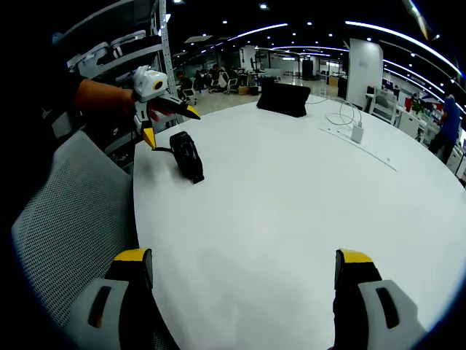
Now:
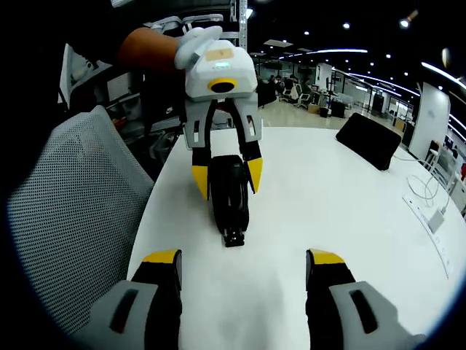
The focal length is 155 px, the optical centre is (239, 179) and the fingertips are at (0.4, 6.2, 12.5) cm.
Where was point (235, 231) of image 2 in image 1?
[196, 173]
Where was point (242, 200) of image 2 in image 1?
[194, 152]
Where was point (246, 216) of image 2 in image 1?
[199, 161]
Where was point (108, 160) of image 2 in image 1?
[94, 168]
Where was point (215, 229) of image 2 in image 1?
[184, 179]
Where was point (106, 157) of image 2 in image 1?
[92, 167]
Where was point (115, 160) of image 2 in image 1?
[99, 167]
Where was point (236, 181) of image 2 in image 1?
[187, 143]
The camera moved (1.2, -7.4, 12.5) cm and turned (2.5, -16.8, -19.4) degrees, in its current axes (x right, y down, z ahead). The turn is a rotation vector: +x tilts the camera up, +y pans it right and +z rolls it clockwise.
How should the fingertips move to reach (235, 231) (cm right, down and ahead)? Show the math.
Match in image 1: (196, 173)
Lens distortion: small
Without the rotation = (196, 173) rotated by (-2.5, 16.8, 19.4) degrees = (245, 174)
Parallax in y = 174 - 231 = -57 px
Pixels from centre = 174 - 179 = -5 px
Depth = (focal length · move down - pixels from centre · move ahead) / parallax = (155 · (-7.4) - (-5) · 12.5) / (-57) = (-1147 - (-62.5)) / (-57) = -1084.5 / (-57) = 19.0 cm
Right of the camera ≈ -0.5 cm
Down from the camera ≈ 6.7 cm
Offset = (right, down, depth) - fingertips = (-0.5, 6.7, 19.0) - (0.4, 6.2, 12.5) = (-0.9, 0.5, 6.5) cm
Is that point where the fingertips would close? no
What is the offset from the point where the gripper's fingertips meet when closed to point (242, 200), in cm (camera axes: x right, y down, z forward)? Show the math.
Match in image 1: (194, 152)
Lens distortion: small
Without the rotation = (194, 152) rotated by (-2.5, 16.8, 19.4) degrees = (250, 154)
Parallax in y = 154 - 200 = -46 px
Pixels from centre = 154 - 179 = -25 px
Depth = (focal length · move down - pixels from centre · move ahead) / parallax = (155 · (-7.4) - (-25) · 12.5) / (-46) = (-1147 - (-312.5)) / (-46) = -834.5 / (-46) = 18.1 cm
Right of the camera = (x - centre x) · depth / focal length = (242 - 239) · 18.1 / 155 = 0.4 cm
Down from the camera = (y - centre y) · depth / focal length = (200 - 179) · 18.1 / 155 = 2.5 cm
Offset = (right, down, depth) - fingertips = (0.4, 2.5, 18.1) - (0.4, 6.2, 12.5) = (0.0, -3.7, 5.6) cm
Is that point where the fingertips would close? no
